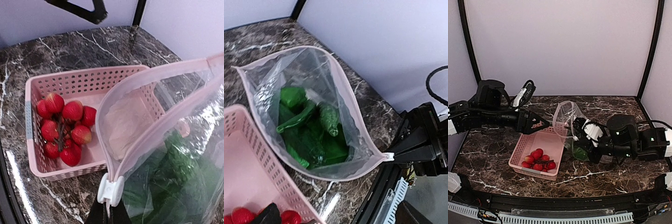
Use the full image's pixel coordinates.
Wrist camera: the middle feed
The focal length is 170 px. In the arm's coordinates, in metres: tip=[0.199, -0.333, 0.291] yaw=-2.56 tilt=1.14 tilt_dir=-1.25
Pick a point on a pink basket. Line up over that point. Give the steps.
Pink basket: at (238, 150)
Going straight down, the gripper lands at: (271, 223)
Error right in the picture ≈ -0.092 m
Error up in the picture ≈ 0.135 m
Picture right, in the arm's axes = (cos(yaw), sin(yaw)) = (cos(-2.56), sin(-2.56)) = (-0.836, -0.549)
Picture up, in the arm's axes = (-sin(yaw), cos(yaw)) = (0.549, -0.836)
Move = error right × picture right + error up × picture up = -0.092 × (-0.836, -0.549) + 0.135 × (0.549, -0.836) = (0.151, -0.062) m
Goal = tip + move = (0.199, -0.333) + (0.151, -0.062) = (0.350, -0.395) m
Distance to move = √(0.151² + (-0.062)²) = 0.163 m
Lined up before the move (within 0.02 m)? 0.163 ≥ 0.02, so no
